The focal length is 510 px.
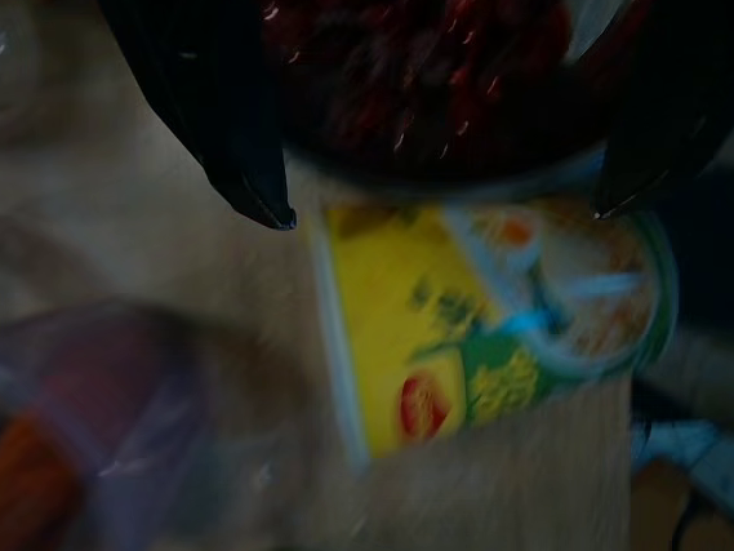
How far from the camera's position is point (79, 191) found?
0.706ft

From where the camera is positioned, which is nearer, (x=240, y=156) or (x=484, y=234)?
(x=240, y=156)

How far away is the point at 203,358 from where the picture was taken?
0.770 ft

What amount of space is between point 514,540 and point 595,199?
0.21 metres

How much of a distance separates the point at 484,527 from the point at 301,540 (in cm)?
9.3

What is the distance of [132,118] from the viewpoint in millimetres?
208

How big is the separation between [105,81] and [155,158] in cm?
3.4

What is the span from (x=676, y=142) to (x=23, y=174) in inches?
9.19

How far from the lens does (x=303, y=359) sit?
0.787 feet

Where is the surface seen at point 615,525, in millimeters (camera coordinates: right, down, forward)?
(126, 127, 252)

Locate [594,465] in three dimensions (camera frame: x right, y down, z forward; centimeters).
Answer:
(11.2, 9.4, 24.8)

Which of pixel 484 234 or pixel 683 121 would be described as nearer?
pixel 683 121

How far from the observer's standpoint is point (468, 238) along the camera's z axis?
16.8cm

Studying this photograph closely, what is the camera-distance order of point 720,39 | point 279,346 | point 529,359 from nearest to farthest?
point 720,39, point 529,359, point 279,346

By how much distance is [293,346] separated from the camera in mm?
238

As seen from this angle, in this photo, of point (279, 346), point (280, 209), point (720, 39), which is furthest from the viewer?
point (279, 346)

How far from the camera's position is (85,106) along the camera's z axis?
0.21 metres

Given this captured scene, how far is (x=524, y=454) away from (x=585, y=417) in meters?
0.04

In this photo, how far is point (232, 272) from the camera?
229 millimetres

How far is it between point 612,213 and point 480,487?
0.616 feet

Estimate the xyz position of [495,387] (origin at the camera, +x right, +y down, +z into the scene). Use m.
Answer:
(0.041, 0.036, 0.163)

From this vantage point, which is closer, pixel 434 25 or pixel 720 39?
pixel 720 39

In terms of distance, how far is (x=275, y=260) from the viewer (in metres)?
0.23
